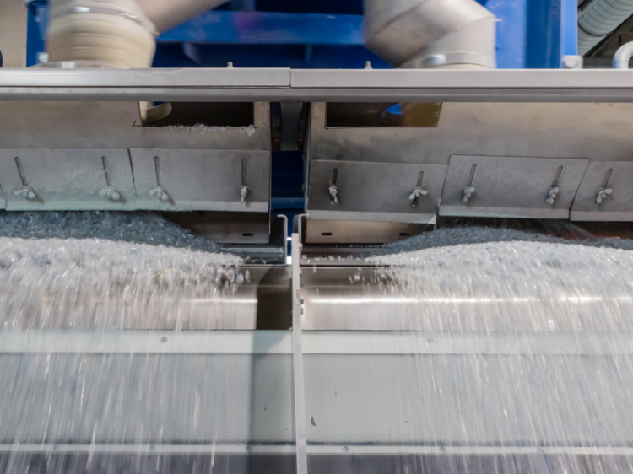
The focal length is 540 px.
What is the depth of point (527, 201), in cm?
119.4
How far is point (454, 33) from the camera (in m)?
1.16
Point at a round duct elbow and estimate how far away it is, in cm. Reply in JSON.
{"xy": [100, 36], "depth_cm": 104.7}
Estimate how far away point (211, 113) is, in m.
1.27
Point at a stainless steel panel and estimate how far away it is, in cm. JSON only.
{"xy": [29, 126], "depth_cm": 109.6}
